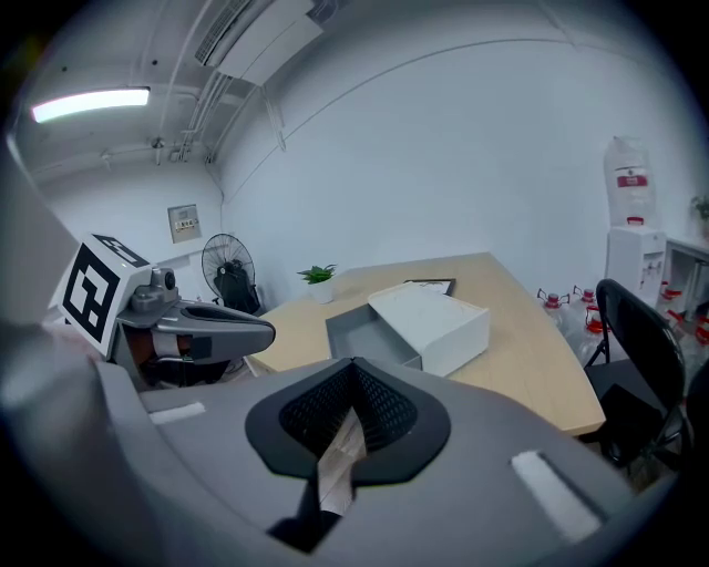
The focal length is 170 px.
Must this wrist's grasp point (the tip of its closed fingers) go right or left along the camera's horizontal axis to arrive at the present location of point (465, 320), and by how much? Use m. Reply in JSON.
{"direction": "right", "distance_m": 0.176}

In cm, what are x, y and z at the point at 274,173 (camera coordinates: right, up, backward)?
(-84.5, 109.8, -147.5)

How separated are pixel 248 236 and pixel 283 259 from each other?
818 mm

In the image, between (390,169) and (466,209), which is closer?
(466,209)

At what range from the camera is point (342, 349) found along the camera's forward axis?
36.1cm

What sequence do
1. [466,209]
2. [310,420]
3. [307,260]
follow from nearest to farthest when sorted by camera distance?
1. [310,420]
2. [466,209]
3. [307,260]

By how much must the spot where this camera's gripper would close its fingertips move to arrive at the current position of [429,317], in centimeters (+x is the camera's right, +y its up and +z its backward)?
(13.5, -1.4, -16.6)

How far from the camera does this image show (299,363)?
1.126 feet

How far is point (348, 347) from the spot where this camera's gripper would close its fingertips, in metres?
0.28

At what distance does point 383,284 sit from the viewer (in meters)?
0.76

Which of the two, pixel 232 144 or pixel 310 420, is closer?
pixel 310 420

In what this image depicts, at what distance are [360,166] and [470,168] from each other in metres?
0.71

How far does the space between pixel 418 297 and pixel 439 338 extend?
0.510ft

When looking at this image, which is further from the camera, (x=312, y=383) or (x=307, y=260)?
(x=307, y=260)

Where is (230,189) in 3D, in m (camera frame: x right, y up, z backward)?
(-1.900, 1.356, -2.032)

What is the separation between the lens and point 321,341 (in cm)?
41.5

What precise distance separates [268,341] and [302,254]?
1565 millimetres

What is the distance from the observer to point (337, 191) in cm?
120.2

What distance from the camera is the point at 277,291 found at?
2108 millimetres

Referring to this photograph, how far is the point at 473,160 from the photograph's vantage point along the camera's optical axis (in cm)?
70.6

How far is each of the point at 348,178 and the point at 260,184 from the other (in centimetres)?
120.8

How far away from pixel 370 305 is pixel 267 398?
0.35 m

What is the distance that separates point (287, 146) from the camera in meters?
1.29

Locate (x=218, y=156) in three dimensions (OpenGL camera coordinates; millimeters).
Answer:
(-2347, 2098, -2003)

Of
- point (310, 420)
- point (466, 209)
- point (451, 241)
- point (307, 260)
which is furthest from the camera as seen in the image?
point (307, 260)

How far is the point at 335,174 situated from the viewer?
1.16m

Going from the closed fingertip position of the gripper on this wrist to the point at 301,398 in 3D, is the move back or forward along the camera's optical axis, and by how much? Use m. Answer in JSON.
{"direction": "back", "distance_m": 0.048}
